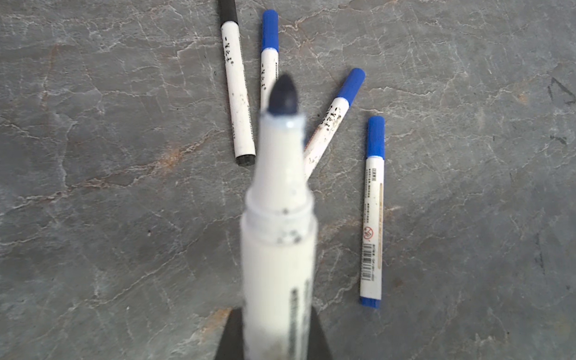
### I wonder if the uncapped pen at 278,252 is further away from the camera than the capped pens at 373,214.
Nope.

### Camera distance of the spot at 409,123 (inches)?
11.5

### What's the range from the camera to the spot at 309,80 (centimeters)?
25.9

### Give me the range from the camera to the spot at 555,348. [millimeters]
305

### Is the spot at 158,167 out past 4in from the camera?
Yep.

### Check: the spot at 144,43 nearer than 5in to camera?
Nope.

